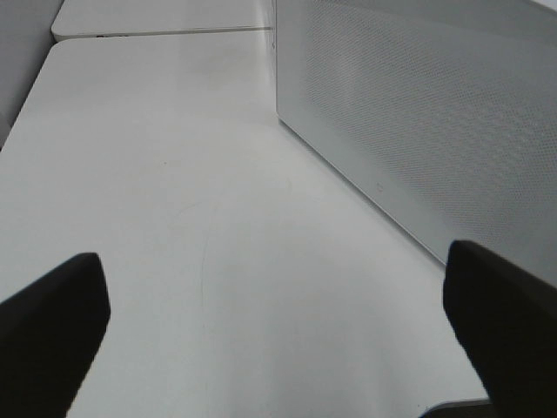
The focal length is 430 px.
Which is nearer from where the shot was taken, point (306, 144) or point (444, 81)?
point (444, 81)

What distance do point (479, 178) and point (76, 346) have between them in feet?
0.979

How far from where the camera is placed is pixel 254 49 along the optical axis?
2.185 feet

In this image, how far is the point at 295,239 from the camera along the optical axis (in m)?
0.432

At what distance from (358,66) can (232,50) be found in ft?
1.106

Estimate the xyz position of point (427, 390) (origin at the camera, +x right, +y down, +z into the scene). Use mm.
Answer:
(117, 156, 337)

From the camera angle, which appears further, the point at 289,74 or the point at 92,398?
the point at 289,74

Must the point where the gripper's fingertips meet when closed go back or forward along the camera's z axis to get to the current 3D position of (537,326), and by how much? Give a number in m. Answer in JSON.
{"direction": "back", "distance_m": 0.036}

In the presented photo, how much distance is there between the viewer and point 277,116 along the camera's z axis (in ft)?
1.839

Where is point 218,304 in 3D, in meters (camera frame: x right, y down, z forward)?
(-0.052, 0.103, 0.388)

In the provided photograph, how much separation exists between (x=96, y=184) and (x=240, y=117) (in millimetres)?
194

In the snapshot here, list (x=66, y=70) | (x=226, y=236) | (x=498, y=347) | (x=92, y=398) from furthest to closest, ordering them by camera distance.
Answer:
(x=66, y=70) → (x=226, y=236) → (x=92, y=398) → (x=498, y=347)

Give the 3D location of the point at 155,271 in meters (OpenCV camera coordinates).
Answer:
(-0.116, 0.078, 0.412)

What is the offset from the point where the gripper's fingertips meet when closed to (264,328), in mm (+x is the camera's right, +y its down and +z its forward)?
(-11, 88, 251)

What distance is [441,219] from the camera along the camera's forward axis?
14.89 inches

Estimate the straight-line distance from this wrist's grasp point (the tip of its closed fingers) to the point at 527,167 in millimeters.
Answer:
236

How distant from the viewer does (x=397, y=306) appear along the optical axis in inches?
15.06

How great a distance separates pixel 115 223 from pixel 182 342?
155mm

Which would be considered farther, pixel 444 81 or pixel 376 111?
pixel 376 111

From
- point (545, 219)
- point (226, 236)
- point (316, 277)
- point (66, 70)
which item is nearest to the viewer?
point (545, 219)

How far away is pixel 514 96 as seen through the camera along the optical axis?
10.61 inches

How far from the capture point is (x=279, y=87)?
20.09 inches

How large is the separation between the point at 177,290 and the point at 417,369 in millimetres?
217

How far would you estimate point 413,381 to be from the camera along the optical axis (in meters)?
0.341

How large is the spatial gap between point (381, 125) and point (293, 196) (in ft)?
0.423

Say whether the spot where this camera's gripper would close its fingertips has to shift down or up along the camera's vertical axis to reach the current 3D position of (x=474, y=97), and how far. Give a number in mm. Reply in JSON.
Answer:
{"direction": "up", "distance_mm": 94}

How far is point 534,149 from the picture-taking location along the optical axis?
0.274 m
